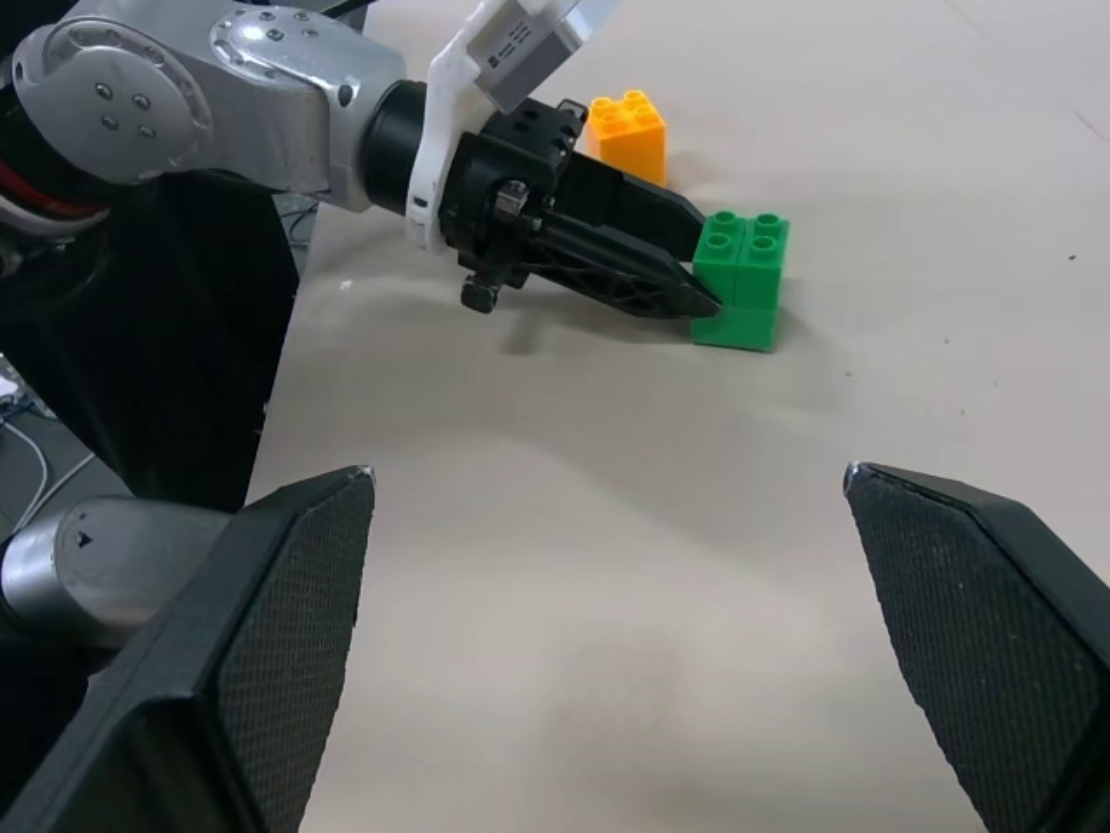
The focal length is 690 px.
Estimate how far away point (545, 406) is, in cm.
24.4
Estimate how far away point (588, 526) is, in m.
0.210
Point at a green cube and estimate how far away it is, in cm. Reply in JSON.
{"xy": [743, 280], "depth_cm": 22.9}
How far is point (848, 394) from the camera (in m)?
0.230
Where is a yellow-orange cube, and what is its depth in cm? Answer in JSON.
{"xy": [626, 134], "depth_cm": 29.1}
